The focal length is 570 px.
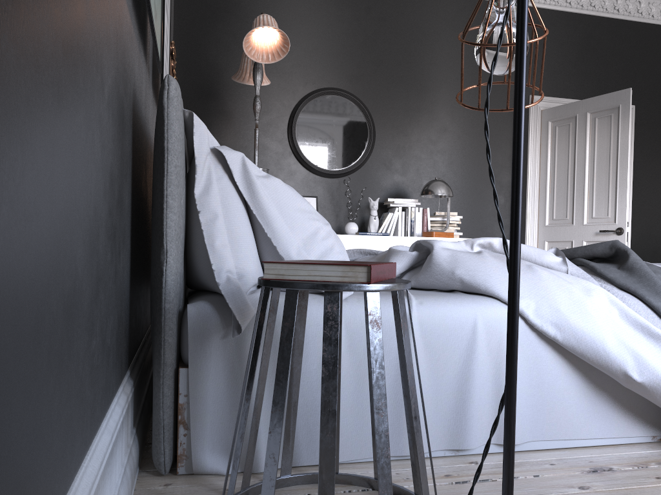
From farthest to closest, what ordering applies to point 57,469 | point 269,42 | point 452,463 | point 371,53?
point 371,53
point 269,42
point 452,463
point 57,469

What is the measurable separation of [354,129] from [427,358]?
4.23 metres

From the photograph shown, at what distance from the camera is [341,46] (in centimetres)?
590

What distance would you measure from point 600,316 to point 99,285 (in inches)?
68.5

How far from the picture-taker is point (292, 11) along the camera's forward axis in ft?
18.9

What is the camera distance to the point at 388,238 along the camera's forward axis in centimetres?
538

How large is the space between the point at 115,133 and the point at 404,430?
1352 mm

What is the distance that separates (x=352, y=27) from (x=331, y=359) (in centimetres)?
532

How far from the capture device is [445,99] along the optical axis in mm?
6192

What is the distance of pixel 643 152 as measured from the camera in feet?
22.4

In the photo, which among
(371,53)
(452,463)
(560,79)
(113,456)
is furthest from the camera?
(560,79)

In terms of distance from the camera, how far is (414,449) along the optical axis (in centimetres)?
164

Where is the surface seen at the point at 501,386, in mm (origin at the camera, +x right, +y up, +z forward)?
(632, -471, 2112)

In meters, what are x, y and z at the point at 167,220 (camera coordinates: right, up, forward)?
(-0.52, 0.12, 1.81)

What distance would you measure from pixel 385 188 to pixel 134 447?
15.1 feet

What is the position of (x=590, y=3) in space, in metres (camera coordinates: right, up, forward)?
(2.99, 2.93, 6.56)

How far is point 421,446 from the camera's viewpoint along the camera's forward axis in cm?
139

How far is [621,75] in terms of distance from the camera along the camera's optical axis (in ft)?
22.0

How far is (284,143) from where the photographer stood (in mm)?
5787

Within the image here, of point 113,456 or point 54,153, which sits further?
point 113,456

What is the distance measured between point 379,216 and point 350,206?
502mm

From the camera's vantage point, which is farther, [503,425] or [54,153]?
[503,425]

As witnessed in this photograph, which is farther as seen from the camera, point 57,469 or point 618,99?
point 618,99
